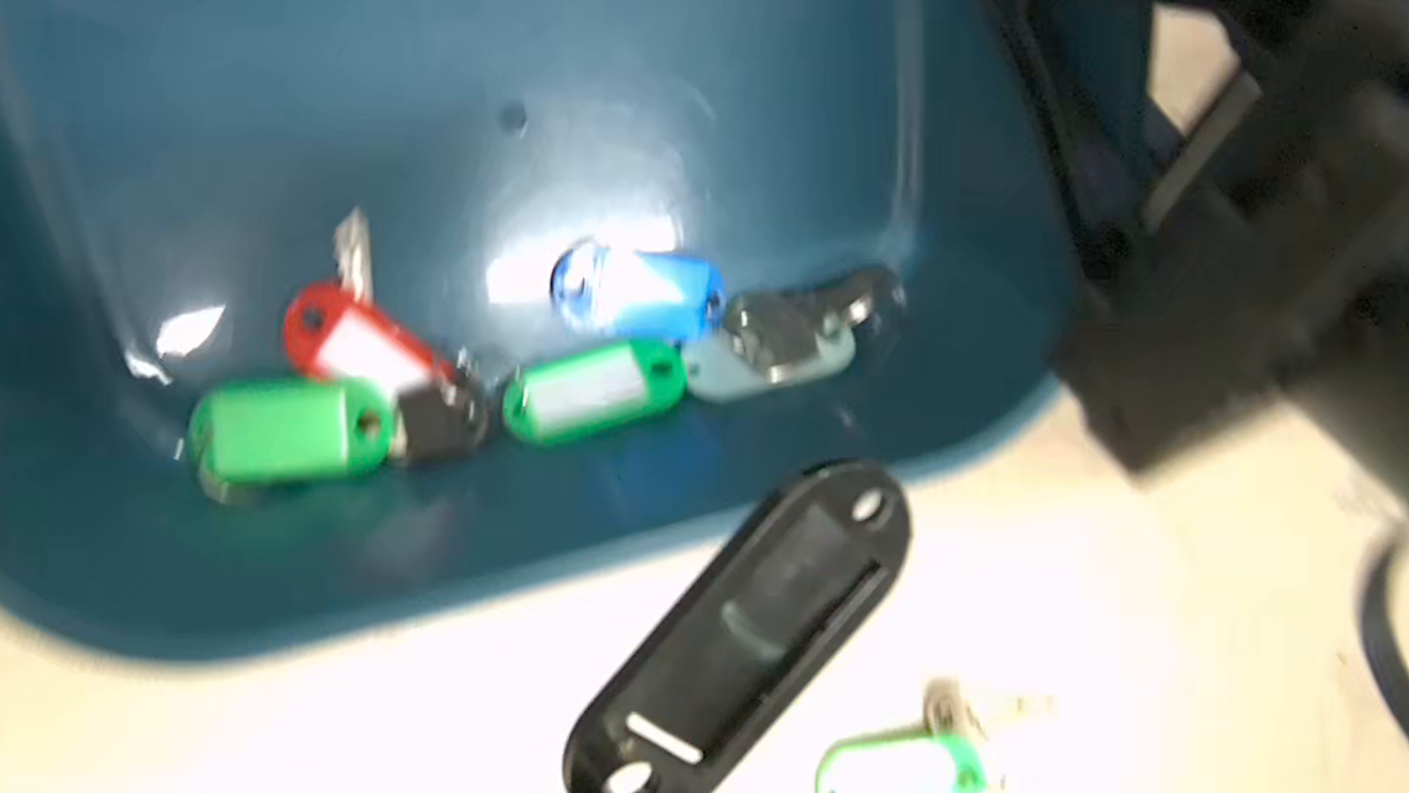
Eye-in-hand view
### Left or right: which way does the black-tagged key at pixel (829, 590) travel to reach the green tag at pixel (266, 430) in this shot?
left

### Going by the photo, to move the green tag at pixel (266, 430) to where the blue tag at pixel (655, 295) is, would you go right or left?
right

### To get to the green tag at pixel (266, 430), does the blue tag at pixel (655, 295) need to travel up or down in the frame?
down

